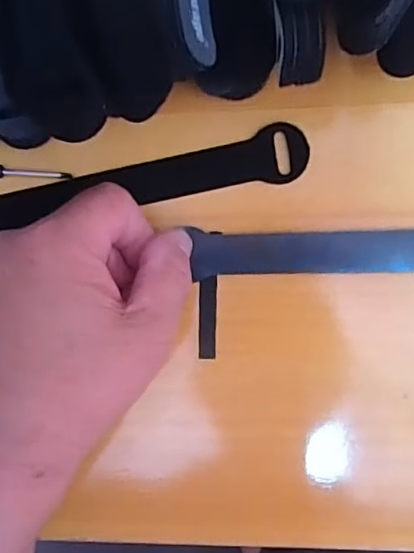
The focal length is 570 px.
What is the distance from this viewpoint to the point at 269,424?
0.63 meters

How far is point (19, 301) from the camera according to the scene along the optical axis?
0.21m

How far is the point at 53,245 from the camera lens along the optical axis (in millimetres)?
213

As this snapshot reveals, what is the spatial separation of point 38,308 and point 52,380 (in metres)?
0.03

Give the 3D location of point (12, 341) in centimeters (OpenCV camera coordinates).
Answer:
(-7.4, 2.5, 21.0)

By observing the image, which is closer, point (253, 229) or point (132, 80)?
point (132, 80)

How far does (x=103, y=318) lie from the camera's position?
213mm

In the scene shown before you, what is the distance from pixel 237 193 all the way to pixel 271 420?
411 millimetres

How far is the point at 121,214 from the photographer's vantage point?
0.24 m

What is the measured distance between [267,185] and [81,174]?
9.0 cm

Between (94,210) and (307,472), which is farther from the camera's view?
(307,472)

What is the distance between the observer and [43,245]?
0.21 metres

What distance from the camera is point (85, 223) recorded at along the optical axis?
8.77 inches

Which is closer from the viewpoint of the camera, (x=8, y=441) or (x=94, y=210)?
(x=8, y=441)

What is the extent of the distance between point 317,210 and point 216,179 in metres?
0.05

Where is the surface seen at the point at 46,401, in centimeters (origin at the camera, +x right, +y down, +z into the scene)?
(-5.9, 4.6, 20.5)

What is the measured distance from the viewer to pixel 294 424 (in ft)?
2.06

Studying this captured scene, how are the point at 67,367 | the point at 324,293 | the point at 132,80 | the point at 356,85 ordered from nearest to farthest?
the point at 67,367 < the point at 132,80 < the point at 356,85 < the point at 324,293

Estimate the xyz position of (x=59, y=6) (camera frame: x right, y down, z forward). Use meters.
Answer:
(-0.056, -0.102, 0.224)

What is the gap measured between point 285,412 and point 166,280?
42.7 centimetres

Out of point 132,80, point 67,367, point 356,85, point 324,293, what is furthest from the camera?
point 324,293

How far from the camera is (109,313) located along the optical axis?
0.705 ft

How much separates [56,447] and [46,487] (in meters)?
0.02
